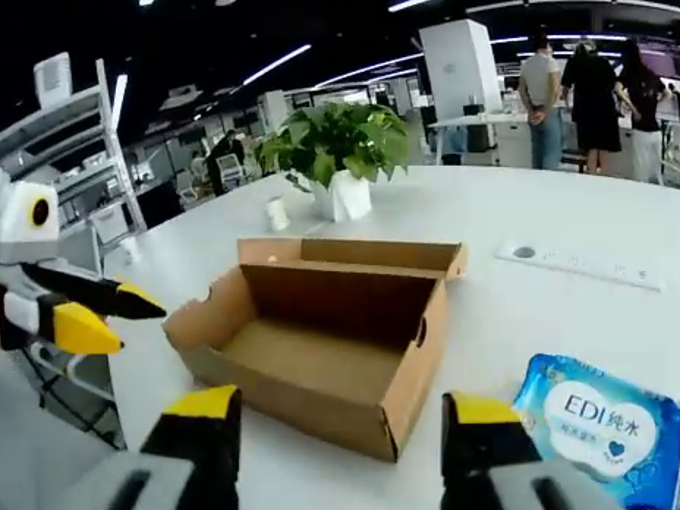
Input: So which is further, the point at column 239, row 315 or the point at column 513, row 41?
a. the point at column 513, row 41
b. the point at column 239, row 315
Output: a
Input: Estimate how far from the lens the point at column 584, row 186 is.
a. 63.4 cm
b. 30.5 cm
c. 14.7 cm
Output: a
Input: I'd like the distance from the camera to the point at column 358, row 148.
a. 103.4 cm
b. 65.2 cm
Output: b
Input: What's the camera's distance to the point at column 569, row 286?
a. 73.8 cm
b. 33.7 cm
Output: b
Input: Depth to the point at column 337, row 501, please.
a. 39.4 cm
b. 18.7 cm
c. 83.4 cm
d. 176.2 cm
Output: b
